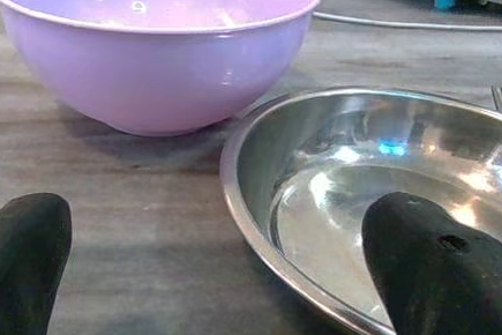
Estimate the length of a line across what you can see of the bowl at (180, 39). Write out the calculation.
True span ~ 11.6 cm
Edges: (10, 39), (302, 39)
Span in the image = 302 - 10 = 292 px
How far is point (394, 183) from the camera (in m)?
0.193
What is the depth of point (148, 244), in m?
0.164
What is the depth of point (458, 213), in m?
0.181
